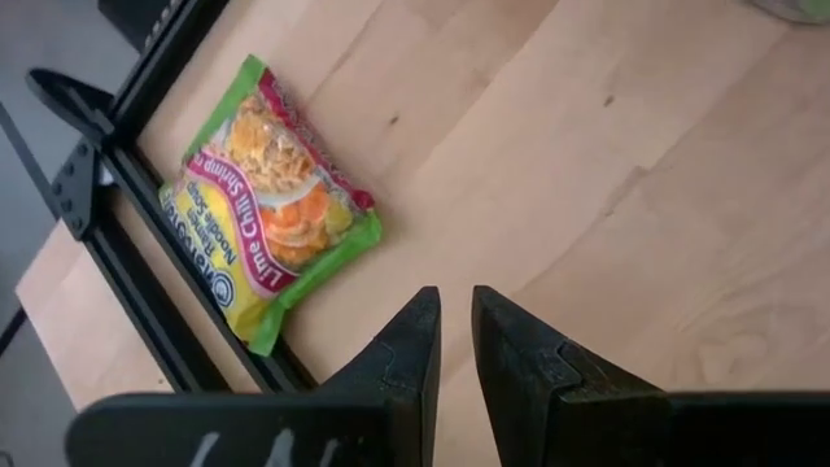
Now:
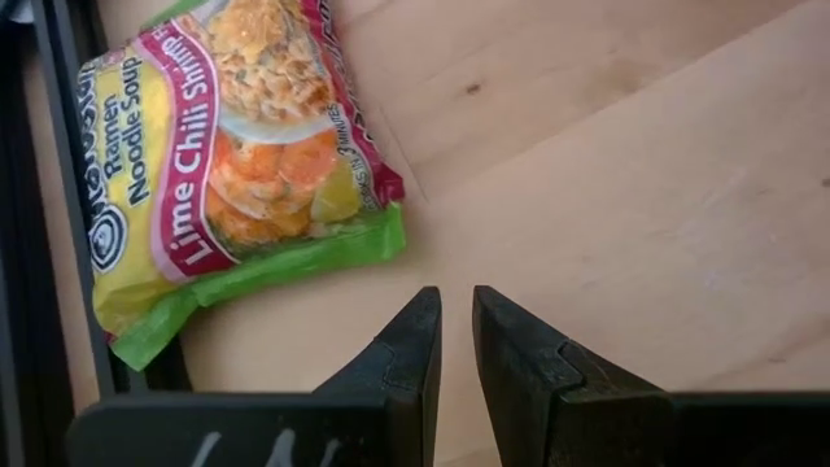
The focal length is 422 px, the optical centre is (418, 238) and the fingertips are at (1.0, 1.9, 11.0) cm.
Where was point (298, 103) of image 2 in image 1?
[296, 174]
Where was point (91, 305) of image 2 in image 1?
[228, 328]
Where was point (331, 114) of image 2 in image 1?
[316, 173]
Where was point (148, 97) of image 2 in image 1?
[211, 202]
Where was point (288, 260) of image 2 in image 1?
[325, 263]
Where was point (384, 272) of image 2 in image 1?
[385, 248]
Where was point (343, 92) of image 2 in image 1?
[318, 156]
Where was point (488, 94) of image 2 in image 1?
[404, 119]
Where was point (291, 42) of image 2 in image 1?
[278, 138]
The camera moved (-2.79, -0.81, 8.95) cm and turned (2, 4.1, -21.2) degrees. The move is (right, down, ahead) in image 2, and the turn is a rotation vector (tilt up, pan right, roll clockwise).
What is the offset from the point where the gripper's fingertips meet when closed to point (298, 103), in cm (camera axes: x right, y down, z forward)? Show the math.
Match in image 1: (296, 174)
Lens distortion: small
With the camera's turn undone = (296, 174) rotated by (-2, -4.1, 21.2) degrees = (294, 142)
Disparity in y = 142 - 103 = 39 px
Pixels from centre = 142 - 238 = -96 px
Depth = (focal length · move down - pixels from centre · move ahead) / disparity = (422 · (-0.81) - (-96) · 8.95) / 39 = (-341.82 - (-859.2)) / 39 = 517.38 / 39 = 13.3 cm
Right of the camera = (x - centre x) · depth / focal length = (298 - 418) · 13.3 / 422 = -3.8 cm
Down from the camera = (y - centre y) · depth / focal length = (103 - 238) · 13.3 / 422 = -4.3 cm
From the fingertips = (right, down, depth) - fingertips = (-3.8, -4.3, 13.3) - (1.0, 1.9, 11.0) = (-4.8, -6.2, 2.3) cm
Between the fingers? no
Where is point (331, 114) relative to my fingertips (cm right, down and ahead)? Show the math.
Match in image 1: (316, 173)
Lens distortion: small
With the camera's turn undone = (316, 173) rotated by (-2, -4.1, 21.2) degrees = (313, 148)
Disparity in y = 148 - 114 = 34 px
Pixels from centre = 148 - 238 = -90 px
Depth = (focal length · move down - pixels from centre · move ahead) / disparity = (422 · (-0.81) - (-90) · 8.95) / 34 = (-341.82 - (-805.5)) / 34 = 463.68 / 34 = 13.6 cm
Right of the camera = (x - centre x) · depth / focal length = (331 - 418) · 13.6 / 422 = -2.8 cm
Down from the camera = (y - centre y) · depth / focal length = (114 - 238) · 13.6 / 422 = -4.0 cm
From the fingertips = (right, down, depth) - fingertips = (-2.8, -4.0, 13.6) - (1.0, 1.9, 11.0) = (-3.8, -5.9, 2.6) cm
Between the fingers? no
